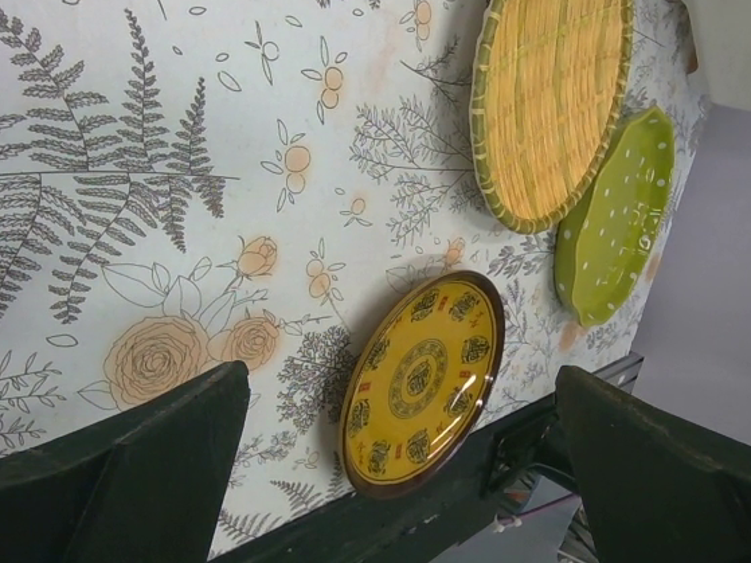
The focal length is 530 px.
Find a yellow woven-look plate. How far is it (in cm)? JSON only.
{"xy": [555, 45], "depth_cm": 31.3}
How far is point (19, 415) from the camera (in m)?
0.172
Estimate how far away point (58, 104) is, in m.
0.151
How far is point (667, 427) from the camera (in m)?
0.095
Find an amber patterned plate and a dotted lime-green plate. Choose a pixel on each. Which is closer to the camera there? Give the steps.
Amber patterned plate: at (426, 368), depth ≈ 33.8 cm
Dotted lime-green plate: at (606, 237), depth ≈ 48.0 cm
Depths: 33.8 < 48.0
Answer: amber patterned plate
